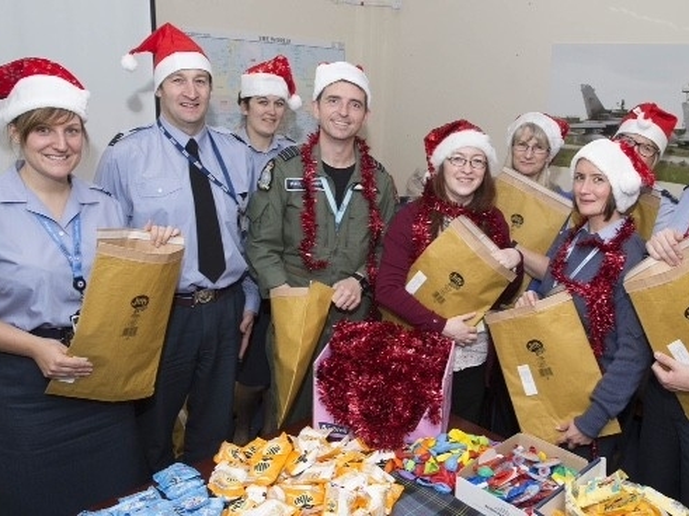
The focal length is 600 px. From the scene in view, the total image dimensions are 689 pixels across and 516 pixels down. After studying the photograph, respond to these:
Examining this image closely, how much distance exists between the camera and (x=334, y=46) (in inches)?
149

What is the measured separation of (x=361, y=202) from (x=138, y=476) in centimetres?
120

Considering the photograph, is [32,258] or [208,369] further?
[208,369]

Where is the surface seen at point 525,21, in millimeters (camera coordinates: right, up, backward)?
(1009, 1318, -3265)

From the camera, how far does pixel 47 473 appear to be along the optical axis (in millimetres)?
1747

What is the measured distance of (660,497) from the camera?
1262 millimetres

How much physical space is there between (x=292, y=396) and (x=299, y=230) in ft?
2.01

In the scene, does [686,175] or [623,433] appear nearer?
[623,433]

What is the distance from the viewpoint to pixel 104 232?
1.68 metres

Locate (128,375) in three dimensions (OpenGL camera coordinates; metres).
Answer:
(-0.61, -0.33, -1.72)

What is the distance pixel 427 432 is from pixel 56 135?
51.2 inches

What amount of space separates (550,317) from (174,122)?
1.47 m

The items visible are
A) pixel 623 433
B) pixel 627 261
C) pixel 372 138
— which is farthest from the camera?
pixel 372 138

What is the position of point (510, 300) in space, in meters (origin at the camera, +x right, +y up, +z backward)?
(0.64, -0.17, -2.28)

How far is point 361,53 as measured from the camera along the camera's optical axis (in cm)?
394

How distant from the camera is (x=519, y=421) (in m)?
1.86

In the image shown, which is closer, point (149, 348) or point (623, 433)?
point (149, 348)

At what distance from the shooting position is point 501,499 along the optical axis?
4.33 ft

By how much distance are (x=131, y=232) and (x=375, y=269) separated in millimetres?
920

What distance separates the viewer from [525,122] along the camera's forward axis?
2.60m

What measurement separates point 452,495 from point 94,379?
99 centimetres

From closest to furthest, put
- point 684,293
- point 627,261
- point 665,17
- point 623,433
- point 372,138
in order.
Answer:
point 684,293 → point 627,261 → point 623,433 → point 665,17 → point 372,138

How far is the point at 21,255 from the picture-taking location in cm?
162
